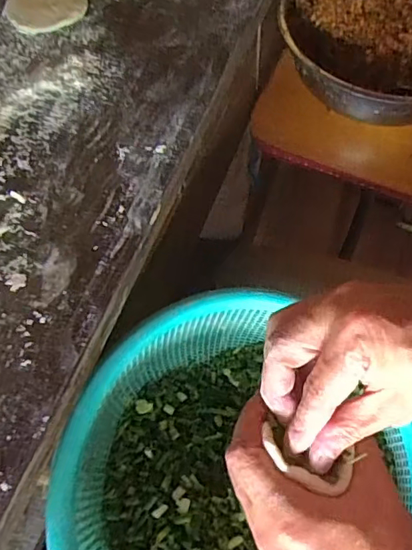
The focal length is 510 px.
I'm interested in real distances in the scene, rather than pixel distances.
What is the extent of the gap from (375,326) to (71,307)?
0.663 feet

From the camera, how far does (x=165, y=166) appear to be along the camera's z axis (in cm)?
39.6

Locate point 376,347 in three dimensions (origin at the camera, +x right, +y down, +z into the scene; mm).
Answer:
(83, 34, 240)

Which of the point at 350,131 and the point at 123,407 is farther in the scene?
the point at 350,131

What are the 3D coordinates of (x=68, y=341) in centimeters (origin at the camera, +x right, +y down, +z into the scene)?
(-8.6, 4.1, 34.0)

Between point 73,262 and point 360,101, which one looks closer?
point 73,262

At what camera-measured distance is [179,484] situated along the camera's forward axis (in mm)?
449

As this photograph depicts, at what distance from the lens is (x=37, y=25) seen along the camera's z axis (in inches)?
18.86

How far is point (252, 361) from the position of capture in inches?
19.68

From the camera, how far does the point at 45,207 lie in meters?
0.387

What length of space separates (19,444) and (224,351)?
23.0cm

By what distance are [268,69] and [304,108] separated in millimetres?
71

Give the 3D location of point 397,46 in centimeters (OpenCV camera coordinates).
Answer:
(23.6, -28.2, 57.7)

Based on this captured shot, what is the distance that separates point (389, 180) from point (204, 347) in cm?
31.0

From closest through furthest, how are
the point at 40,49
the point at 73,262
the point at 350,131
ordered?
the point at 73,262
the point at 40,49
the point at 350,131

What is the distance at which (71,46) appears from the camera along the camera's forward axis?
46.7cm

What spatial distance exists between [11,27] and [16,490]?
401 millimetres

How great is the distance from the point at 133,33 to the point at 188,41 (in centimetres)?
5.4

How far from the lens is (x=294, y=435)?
10.82 inches

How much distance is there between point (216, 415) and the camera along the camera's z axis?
49.0 centimetres

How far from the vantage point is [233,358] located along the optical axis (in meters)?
0.504

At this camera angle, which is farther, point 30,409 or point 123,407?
point 123,407

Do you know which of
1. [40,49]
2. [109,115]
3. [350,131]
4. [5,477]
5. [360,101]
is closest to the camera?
[5,477]
